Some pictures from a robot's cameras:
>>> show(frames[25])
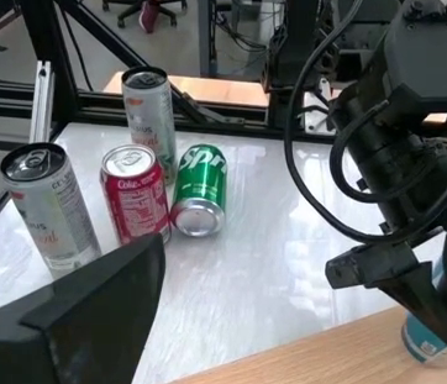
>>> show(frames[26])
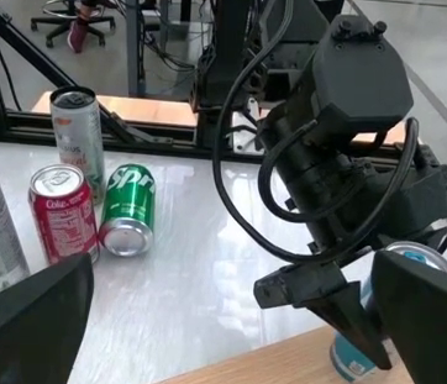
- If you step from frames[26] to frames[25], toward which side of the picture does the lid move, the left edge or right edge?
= right edge
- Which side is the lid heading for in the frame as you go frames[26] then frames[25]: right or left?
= right
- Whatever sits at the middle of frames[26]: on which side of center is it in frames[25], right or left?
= right
